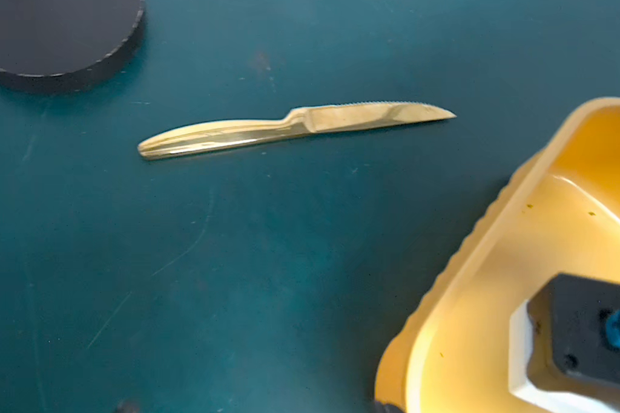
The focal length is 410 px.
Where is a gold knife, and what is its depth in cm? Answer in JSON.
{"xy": [358, 116], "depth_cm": 27.9}
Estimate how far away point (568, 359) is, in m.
0.145
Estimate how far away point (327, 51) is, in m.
0.297
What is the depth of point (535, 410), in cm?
22.7
